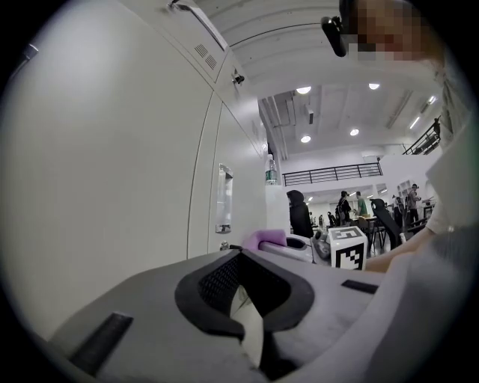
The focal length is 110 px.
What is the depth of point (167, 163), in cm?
9.8
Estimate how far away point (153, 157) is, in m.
0.085
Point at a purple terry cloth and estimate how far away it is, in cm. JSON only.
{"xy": [277, 237], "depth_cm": 20.5}
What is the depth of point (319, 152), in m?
4.554
